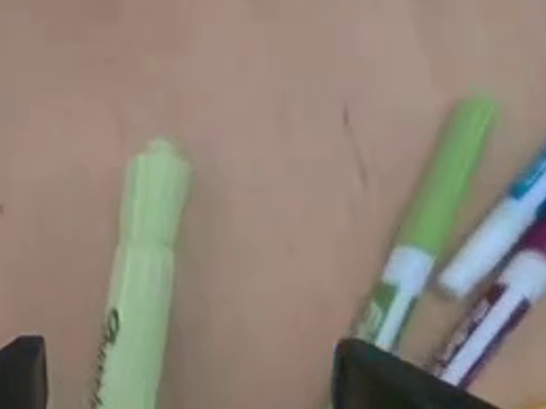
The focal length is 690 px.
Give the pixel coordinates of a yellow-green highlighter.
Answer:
(121, 384)

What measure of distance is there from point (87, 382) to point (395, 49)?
131 millimetres

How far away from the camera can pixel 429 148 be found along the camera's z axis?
211 mm

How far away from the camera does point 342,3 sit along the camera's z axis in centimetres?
21.6

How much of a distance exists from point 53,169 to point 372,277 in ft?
0.311

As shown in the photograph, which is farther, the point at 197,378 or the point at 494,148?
the point at 494,148

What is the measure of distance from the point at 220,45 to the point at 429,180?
0.071 m

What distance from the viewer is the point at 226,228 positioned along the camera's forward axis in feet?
0.638

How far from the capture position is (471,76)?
0.218 meters

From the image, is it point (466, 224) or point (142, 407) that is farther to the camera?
point (466, 224)

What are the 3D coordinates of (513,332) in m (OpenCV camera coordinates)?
(0.065, 0.036, 0.203)

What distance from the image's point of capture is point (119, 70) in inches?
7.82

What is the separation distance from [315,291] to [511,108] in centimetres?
7.9

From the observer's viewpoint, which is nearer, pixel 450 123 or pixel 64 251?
pixel 64 251

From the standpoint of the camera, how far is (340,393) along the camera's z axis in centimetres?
10.7

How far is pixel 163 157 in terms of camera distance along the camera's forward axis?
0.600 feet

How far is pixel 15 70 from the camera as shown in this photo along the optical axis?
19.3cm

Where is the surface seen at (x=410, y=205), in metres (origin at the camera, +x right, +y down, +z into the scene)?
(0.037, 0.001, 0.206)
